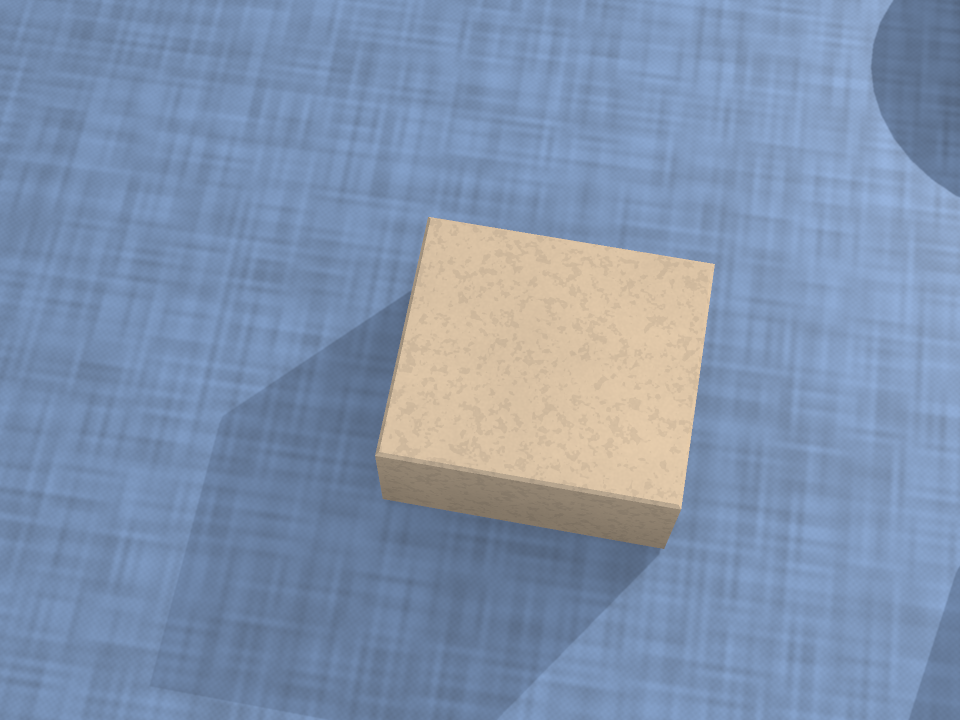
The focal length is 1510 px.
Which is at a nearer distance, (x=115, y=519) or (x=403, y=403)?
(x=403, y=403)

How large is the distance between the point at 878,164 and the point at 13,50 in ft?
0.787

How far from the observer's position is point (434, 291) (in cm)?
35.5

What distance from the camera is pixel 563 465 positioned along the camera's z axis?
0.339 metres

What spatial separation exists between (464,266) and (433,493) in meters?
0.054

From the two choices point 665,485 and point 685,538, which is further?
point 685,538

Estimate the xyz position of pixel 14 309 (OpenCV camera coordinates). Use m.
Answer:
(-0.120, -0.013, 0.390)

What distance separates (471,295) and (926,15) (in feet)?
0.551

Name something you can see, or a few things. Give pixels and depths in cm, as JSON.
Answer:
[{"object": "box", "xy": [546, 383], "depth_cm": 34.6}]

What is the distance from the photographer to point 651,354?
1.146 feet

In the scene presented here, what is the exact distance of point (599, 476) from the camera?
0.338m

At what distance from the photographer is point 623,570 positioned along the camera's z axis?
0.364 meters

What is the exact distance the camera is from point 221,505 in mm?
370

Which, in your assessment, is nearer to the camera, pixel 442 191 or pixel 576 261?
pixel 576 261

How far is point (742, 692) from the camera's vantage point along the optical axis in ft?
1.159

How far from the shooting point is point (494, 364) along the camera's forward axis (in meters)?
0.348

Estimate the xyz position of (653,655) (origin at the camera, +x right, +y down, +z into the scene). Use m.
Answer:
(0.041, 0.070, 0.356)

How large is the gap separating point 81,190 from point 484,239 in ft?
0.383
